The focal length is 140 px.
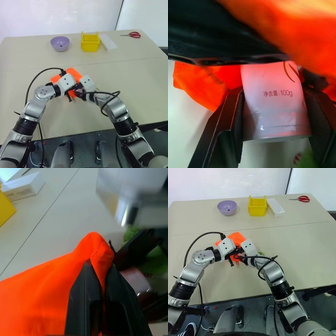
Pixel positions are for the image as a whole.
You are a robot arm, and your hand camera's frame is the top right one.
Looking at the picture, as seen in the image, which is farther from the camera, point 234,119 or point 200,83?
point 200,83

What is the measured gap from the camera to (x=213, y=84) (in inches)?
3.83

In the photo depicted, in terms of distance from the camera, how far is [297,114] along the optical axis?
0.237 feet

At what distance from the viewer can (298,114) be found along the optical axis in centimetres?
7.3

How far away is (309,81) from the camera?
8.9 cm

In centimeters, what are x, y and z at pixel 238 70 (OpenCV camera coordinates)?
(-0.9, -0.9, 9.7)

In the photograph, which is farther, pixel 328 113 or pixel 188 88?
pixel 188 88

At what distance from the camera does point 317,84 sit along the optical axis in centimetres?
8.5

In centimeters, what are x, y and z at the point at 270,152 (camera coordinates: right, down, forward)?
(1.2, 4.5, 9.0)

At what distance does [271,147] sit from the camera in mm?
91

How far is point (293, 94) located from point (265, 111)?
0.059 ft

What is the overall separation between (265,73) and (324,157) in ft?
0.170

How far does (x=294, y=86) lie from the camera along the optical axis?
0.257 ft

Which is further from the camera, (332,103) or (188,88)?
(188,88)

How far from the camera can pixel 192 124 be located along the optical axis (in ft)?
0.338

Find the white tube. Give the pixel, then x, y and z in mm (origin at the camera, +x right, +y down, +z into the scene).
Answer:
(272, 105), at (11, 11, 73)

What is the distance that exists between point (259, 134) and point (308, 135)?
26 mm

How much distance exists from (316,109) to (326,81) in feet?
0.085
